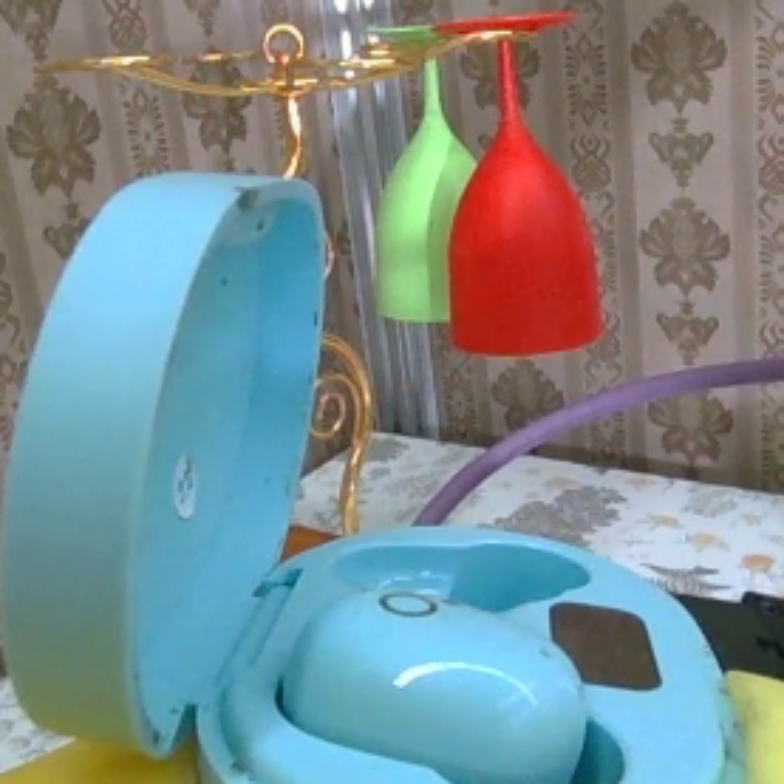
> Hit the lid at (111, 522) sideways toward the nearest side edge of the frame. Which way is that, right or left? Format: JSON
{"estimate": "left"}
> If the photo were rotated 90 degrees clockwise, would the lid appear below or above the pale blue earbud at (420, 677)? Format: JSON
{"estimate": "above"}
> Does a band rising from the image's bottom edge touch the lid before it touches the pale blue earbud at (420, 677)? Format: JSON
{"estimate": "no"}
